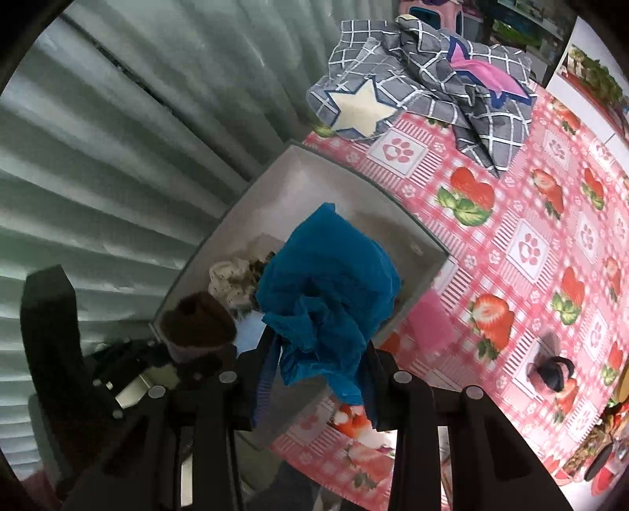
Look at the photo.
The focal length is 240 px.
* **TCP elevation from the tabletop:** 17.2 centimeters
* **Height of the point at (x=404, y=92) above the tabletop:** 5.2 centimeters
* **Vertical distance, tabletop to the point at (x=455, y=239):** 0.0 centimeters
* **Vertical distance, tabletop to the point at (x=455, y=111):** 3.5 centimeters
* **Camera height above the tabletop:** 30.2 centimeters
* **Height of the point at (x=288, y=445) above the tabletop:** 1.9 centimeters
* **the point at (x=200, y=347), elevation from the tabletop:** 17.4 centimeters
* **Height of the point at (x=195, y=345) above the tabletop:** 17.6 centimeters
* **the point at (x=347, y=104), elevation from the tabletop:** 2.6 centimeters
